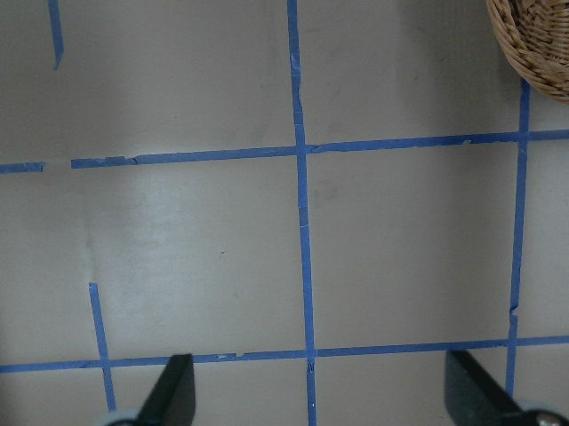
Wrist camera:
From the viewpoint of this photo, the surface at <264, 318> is 18.8 inches away.
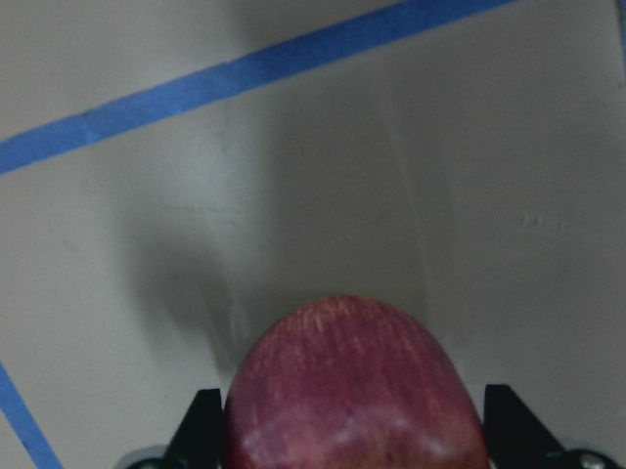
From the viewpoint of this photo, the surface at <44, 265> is 6.1 inches away.
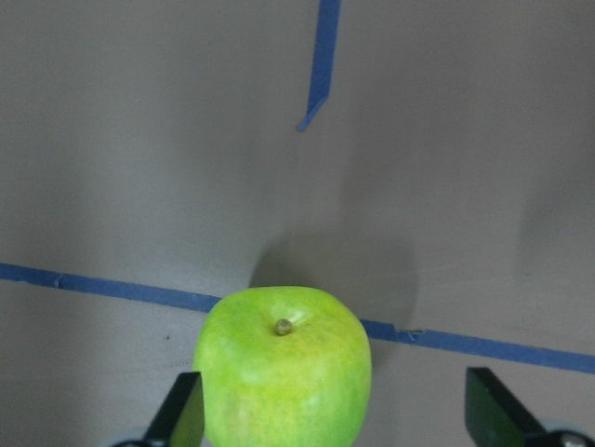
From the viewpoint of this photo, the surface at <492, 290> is 8.5 inches away.
